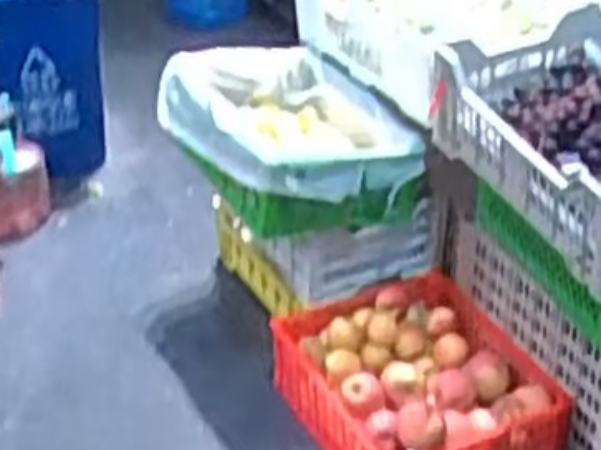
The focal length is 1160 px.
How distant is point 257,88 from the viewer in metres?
2.12

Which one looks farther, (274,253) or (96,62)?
(96,62)

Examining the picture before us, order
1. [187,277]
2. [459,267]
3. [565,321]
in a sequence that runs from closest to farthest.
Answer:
[565,321]
[459,267]
[187,277]

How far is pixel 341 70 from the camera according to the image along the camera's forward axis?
2.09 metres

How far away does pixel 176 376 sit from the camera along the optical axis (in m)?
2.08

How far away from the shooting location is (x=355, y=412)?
5.922 feet

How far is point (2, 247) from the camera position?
2.43m

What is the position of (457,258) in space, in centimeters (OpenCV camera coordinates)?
(27.0, 5.8, 197.0)

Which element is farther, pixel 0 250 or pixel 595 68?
pixel 0 250

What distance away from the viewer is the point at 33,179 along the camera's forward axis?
2370 mm

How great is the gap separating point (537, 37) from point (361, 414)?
69.6 cm

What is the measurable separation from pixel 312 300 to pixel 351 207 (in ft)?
0.62

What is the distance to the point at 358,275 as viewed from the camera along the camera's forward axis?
201.2 cm

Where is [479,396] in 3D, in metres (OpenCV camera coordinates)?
(0.290, 0.279, 1.859)

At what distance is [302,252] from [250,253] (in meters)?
0.21

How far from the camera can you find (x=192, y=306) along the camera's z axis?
7.214 feet

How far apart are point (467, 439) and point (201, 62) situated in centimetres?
81.8

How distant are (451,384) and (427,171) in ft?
1.16

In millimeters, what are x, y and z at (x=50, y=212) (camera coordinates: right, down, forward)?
(-503, -25, 2430)

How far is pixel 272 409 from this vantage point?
1.97m

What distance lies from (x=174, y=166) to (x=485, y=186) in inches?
35.70

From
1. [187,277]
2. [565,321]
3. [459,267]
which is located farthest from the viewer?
[187,277]

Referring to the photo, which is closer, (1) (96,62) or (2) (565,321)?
(2) (565,321)
